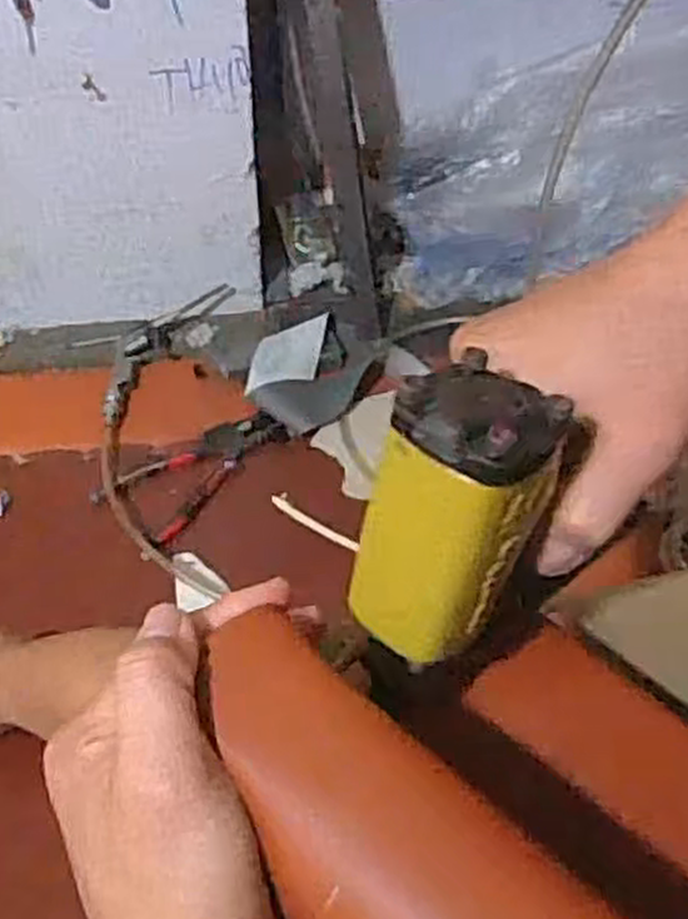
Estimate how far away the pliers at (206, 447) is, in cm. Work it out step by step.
Edge pixels: (151, 540), (284, 425)
Physical size across the line of sight ≈ 18.0 cm
Size in the image = √((284 − 151)² + (540 − 425)²) = 176 px
Focal length ≈ 930 px
Depth = focal length × physical size / size in the image = 930 × 18.0 / 176 = 95.1 cm
